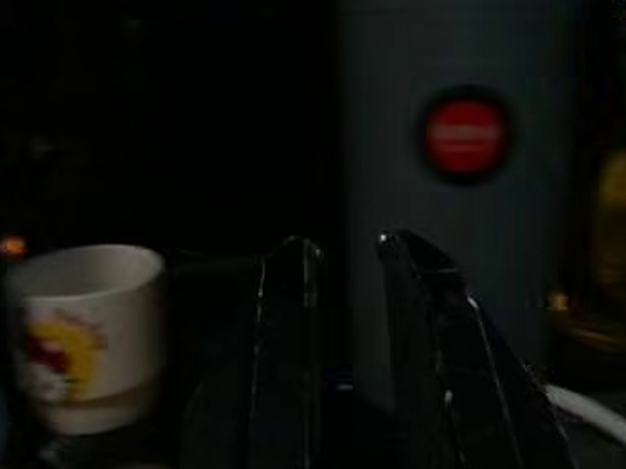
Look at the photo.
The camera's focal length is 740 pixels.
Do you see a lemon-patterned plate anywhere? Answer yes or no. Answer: No.
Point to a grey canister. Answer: x=457, y=146
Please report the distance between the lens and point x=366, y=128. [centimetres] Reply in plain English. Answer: The z-distance from the camera to point x=366, y=128 is 36.3cm.
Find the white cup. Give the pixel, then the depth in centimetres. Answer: x=87, y=336, 36.9cm
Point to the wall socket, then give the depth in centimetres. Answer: I can't see the wall socket here.
